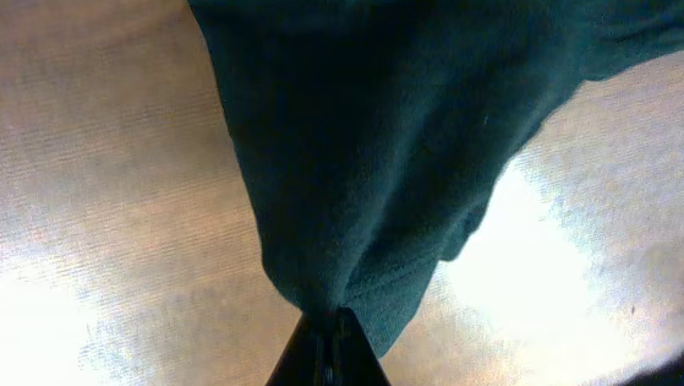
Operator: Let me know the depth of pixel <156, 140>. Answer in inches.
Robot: 5.4 in
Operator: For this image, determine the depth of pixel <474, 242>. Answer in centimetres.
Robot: 20.4 cm
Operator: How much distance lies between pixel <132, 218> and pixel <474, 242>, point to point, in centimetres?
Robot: 15.7 cm
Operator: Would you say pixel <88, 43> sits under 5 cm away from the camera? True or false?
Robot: false
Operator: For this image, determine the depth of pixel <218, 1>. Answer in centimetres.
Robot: 12.6 cm
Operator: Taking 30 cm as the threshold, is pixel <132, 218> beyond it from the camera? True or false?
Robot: false
